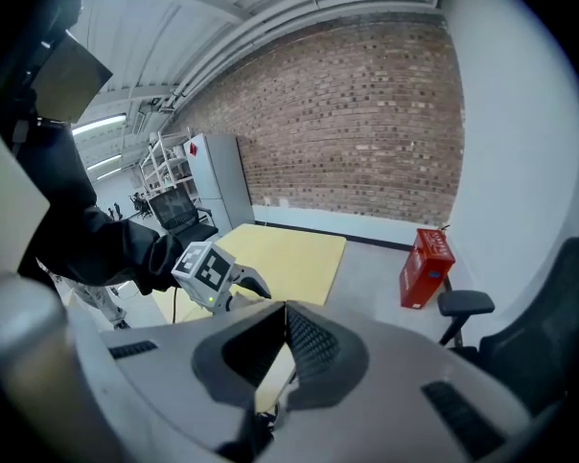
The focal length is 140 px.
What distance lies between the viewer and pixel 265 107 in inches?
55.40

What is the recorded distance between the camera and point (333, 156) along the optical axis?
1.393m

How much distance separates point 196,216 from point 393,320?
7.498 feet

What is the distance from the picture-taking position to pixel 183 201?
153.1cm

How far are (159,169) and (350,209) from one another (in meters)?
3.482

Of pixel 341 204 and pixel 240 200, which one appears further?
pixel 240 200

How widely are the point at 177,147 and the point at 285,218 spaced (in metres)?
2.460

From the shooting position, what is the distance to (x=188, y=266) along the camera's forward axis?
0.611ft

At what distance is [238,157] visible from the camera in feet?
6.163

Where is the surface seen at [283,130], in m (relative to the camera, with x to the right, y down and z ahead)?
(-0.069, -1.168, 1.480)

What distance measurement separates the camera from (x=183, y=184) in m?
2.928

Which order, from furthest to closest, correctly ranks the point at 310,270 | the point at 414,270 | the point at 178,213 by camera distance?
the point at 178,213
the point at 414,270
the point at 310,270

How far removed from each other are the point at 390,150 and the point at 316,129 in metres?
0.763

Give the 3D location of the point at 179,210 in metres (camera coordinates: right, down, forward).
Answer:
(-1.311, -0.247, 1.480)

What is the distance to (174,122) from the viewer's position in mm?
2235

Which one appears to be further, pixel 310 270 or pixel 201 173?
pixel 201 173

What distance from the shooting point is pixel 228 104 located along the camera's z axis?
156.9cm

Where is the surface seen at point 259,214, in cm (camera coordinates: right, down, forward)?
(-49.9, -28.4, 235.5)

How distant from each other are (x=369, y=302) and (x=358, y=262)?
0.479m

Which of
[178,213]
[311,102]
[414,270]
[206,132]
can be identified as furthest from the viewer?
[206,132]

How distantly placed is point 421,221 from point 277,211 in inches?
72.11

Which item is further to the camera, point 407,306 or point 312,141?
point 312,141

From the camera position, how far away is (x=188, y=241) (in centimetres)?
135.8
